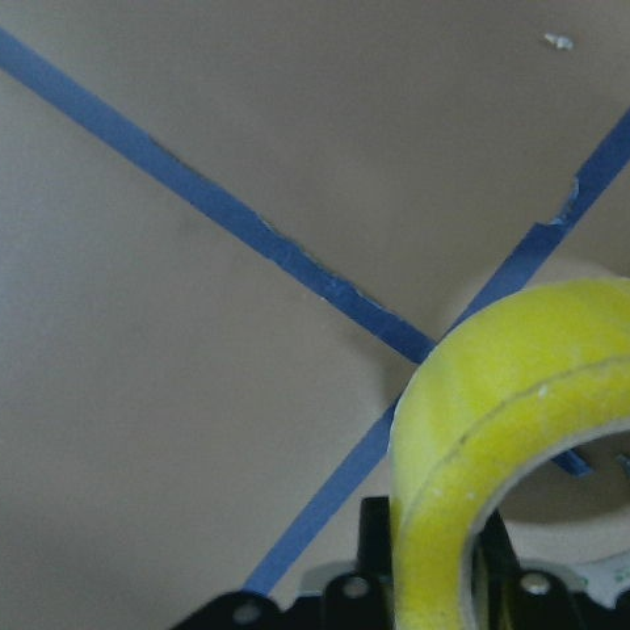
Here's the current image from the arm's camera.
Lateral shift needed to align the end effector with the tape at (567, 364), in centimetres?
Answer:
2.6 cm to the right.
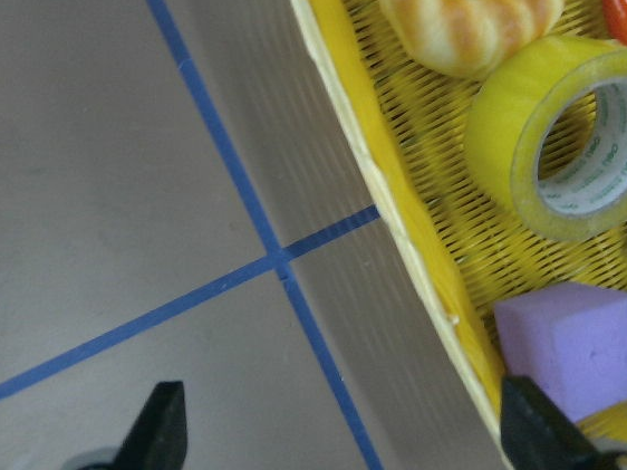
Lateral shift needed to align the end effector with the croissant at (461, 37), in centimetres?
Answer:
7.6 cm to the right.
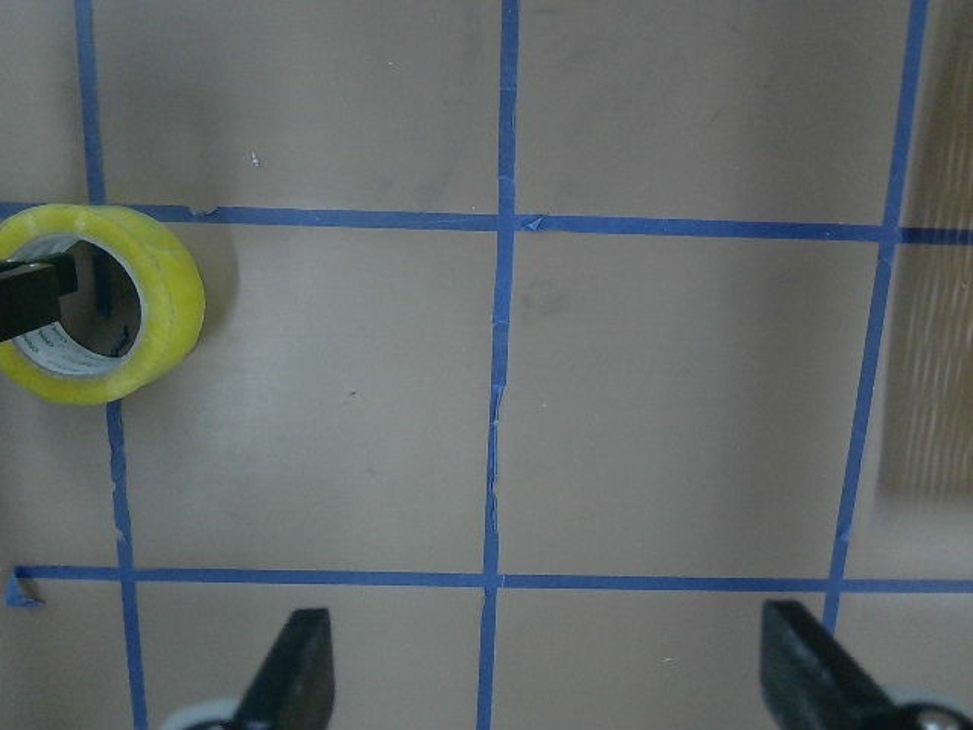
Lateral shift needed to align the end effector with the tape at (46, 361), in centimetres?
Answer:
26.7 cm to the left.
